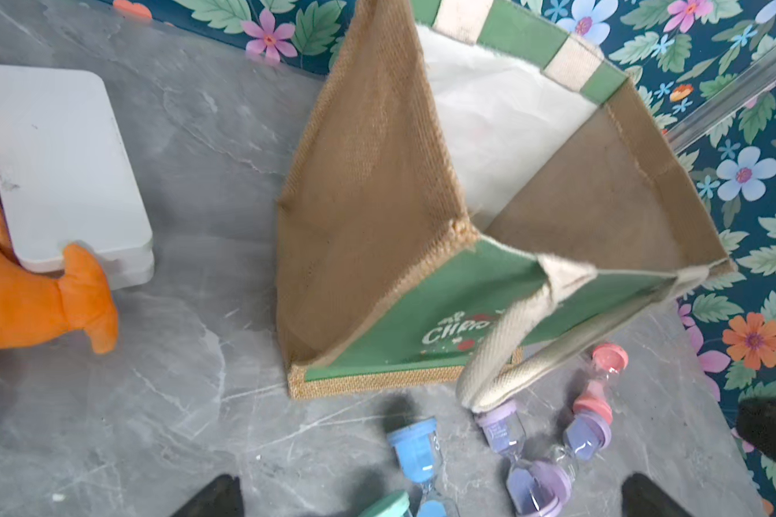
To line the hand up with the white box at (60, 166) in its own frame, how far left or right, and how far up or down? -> left 0.240 m, up 0.035 m
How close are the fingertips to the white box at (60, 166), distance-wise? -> 0.306 m
